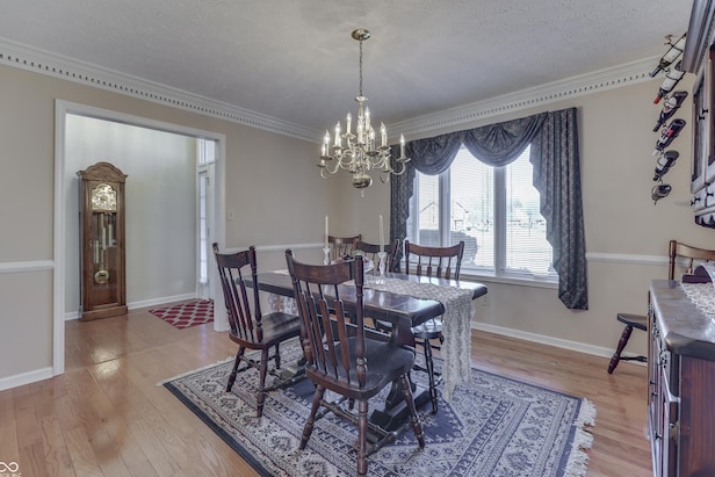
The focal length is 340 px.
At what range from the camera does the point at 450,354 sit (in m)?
1.97

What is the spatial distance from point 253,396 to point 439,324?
1382 millimetres

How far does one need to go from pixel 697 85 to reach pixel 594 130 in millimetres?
1224

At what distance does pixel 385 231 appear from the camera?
14.6 feet

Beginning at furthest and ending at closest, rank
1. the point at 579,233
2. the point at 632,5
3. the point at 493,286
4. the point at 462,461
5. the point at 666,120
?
the point at 493,286 > the point at 579,233 > the point at 666,120 > the point at 632,5 > the point at 462,461

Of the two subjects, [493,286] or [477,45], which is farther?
[493,286]

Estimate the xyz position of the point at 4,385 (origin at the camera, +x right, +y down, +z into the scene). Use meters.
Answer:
(-2.58, 1.07, 2.49)

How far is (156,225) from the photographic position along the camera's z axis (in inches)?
197

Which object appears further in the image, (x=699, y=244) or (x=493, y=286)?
(x=493, y=286)

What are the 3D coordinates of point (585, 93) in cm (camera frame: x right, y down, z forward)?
(204, -130, 304)

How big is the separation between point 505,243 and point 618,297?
1.06 metres

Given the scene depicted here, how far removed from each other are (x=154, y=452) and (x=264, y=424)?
0.56 meters

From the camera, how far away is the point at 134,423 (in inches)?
80.4

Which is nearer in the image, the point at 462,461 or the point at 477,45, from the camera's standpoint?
the point at 462,461

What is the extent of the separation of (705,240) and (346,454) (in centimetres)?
299

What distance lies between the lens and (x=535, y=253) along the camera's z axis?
3402mm

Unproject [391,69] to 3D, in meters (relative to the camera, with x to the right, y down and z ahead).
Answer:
(0.29, -1.43, 2.87)

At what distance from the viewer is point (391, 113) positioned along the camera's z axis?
4029 mm

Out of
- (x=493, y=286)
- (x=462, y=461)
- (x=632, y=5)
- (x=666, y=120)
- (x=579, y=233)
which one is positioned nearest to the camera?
(x=462, y=461)

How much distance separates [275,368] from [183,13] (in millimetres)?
2587

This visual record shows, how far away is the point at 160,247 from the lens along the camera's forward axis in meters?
5.07

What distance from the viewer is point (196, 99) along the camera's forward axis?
11.5 feet

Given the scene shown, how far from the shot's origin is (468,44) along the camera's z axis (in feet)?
8.13
